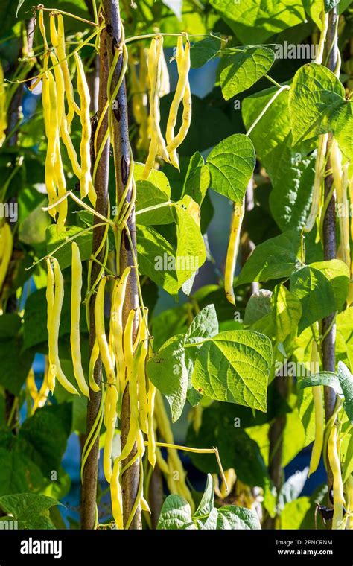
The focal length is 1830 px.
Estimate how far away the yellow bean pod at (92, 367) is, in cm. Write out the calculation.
Opposite edges: (95, 338), (96, 392)
Physical span ~ 6.1 cm
Apparent span = sqrt((96 - 95)**2 + (392 - 338)**2) = 54 px
Depth = focal length * physical span / apparent span = 1830 * 6.1 / 54 = 206.7 cm
